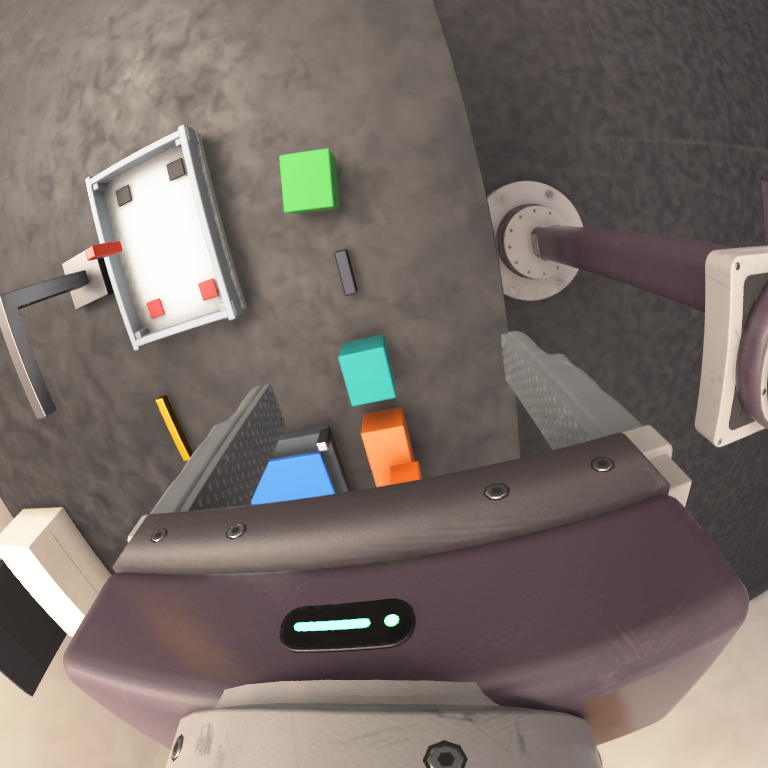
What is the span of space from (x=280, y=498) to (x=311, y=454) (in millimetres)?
86

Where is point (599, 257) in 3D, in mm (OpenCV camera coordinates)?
(403, -236, 642)

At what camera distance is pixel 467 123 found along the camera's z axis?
0.359 m

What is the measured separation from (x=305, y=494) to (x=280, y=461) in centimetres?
5.7

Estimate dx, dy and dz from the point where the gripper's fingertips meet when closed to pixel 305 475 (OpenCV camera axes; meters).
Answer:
(-0.100, 0.115, 0.296)

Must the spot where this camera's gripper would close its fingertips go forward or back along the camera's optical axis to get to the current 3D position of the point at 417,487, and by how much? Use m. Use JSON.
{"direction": "back", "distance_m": 0.113}

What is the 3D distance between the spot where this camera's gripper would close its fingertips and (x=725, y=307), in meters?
0.239

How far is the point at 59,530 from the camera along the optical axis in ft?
1.840

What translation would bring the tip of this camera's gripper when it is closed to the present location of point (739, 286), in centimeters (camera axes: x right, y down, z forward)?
(23.8, -6.5, 0.1)

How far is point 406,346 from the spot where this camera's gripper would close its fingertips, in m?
0.279

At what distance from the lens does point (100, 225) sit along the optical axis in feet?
1.177

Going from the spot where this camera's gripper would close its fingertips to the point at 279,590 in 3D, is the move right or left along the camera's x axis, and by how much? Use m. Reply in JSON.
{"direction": "left", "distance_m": 0.018}

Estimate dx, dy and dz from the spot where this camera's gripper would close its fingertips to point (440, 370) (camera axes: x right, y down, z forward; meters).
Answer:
(0.066, -0.015, 0.286)

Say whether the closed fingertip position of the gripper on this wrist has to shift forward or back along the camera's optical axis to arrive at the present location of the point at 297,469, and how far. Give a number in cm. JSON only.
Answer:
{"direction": "forward", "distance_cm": 29.3}

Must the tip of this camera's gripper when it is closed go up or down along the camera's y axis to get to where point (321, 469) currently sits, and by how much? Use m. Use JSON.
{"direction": "down", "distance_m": 0.106}

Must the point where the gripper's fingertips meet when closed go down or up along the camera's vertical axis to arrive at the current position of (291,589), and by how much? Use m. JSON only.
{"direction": "down", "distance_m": 0.033}

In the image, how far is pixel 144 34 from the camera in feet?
0.969

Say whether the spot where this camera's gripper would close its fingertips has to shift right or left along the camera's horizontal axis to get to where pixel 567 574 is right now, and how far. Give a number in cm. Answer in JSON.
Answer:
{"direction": "right", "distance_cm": 2.3}

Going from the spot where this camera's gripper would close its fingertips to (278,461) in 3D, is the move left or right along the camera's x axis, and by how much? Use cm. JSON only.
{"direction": "left", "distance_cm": 13.3}

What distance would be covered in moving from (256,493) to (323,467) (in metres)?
0.106
